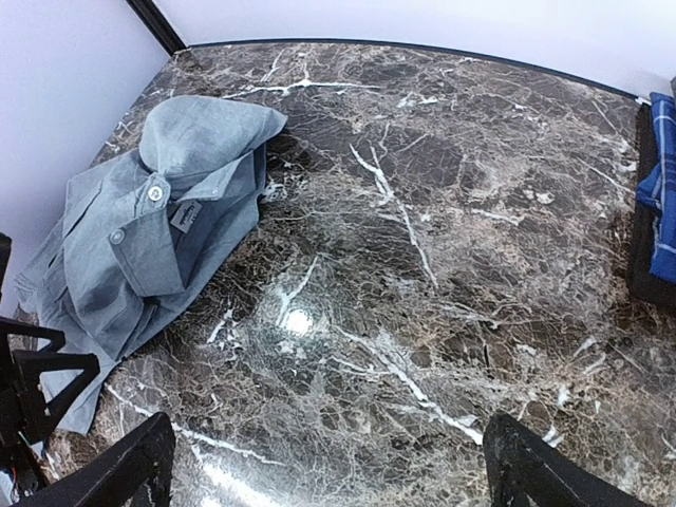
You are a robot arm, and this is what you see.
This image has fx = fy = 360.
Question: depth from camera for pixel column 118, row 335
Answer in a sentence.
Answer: The z-distance from the camera to pixel column 118, row 335 is 0.282 metres.

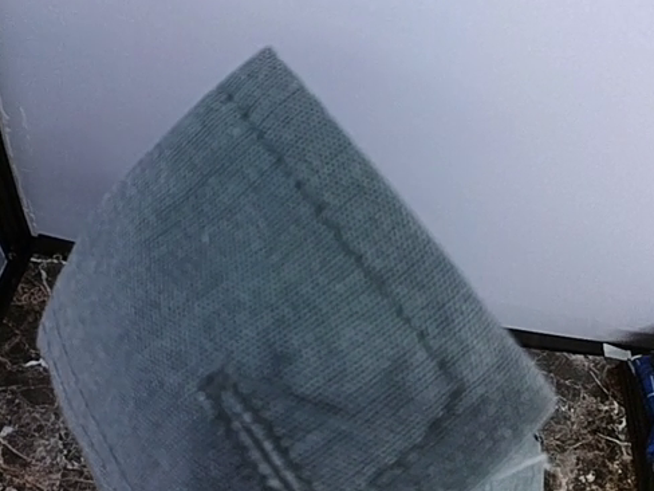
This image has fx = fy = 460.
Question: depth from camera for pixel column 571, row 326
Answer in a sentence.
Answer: The z-distance from the camera to pixel column 571, row 326 is 0.557 metres.

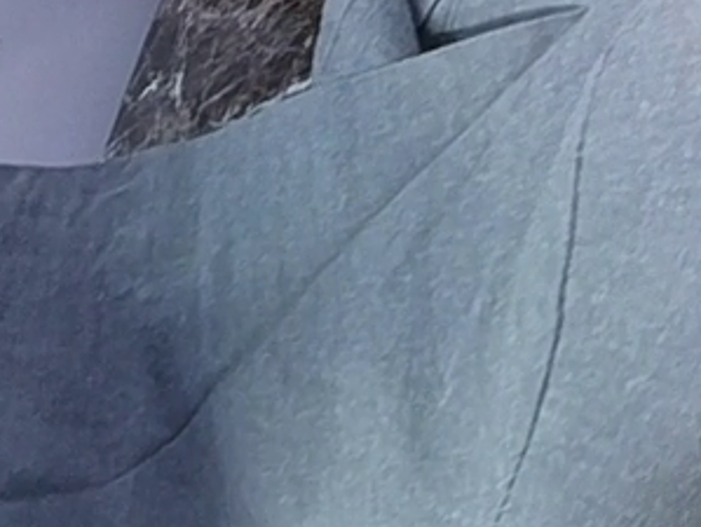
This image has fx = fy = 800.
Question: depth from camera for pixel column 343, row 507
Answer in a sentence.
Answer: The z-distance from the camera to pixel column 343, row 507 is 0.195 metres.

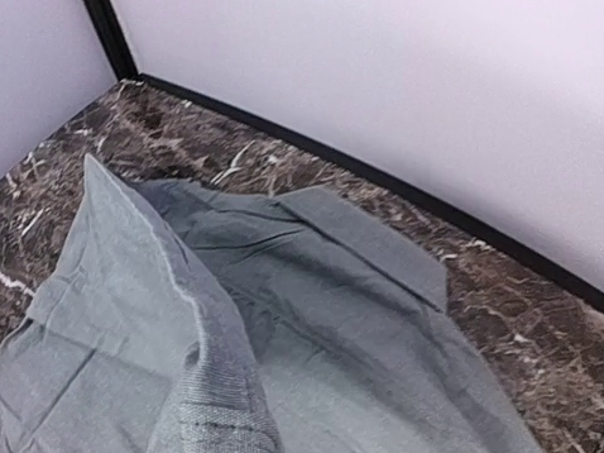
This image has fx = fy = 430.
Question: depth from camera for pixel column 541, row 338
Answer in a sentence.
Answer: The z-distance from the camera to pixel column 541, row 338 is 0.311 metres.

